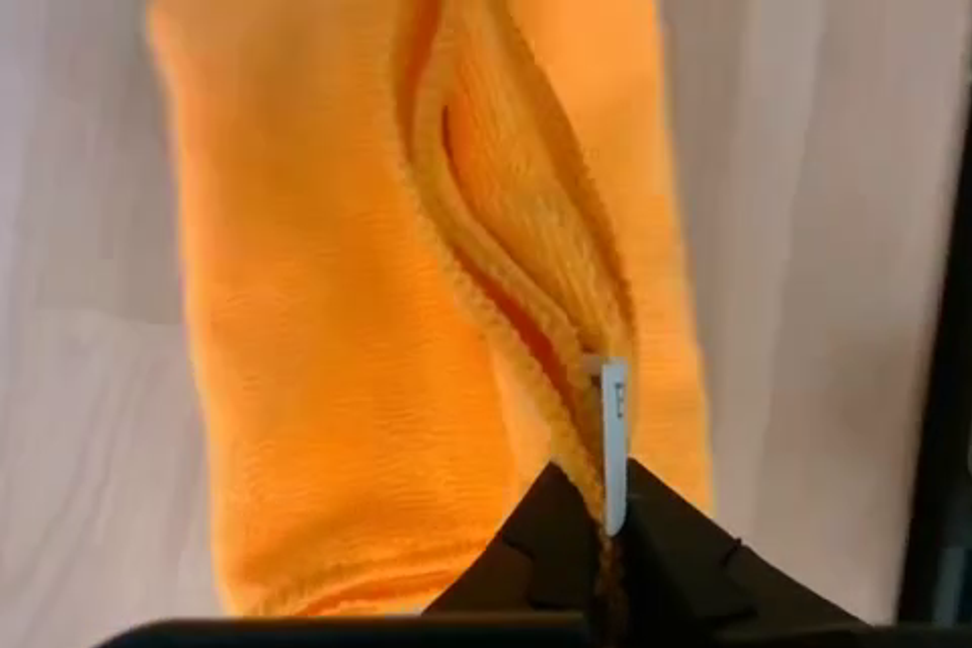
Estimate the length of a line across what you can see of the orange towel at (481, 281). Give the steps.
Real size ≈ 11.9 cm
Edges: (186, 318), (684, 256)
Size in the image = √((684 - 186)² + (318 - 256)²) = 502 px
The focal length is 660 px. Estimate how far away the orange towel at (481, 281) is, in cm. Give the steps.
Depth = focal length · real size / size in the image = 660 · 11.9 / 502 = 15.6 cm
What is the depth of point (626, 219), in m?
0.16
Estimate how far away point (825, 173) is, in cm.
17.8
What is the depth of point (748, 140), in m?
0.17
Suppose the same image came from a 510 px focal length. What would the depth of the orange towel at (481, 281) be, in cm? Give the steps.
Depth = focal length · real size / size in the image = 510 · 11.9 / 502 = 12.1 cm
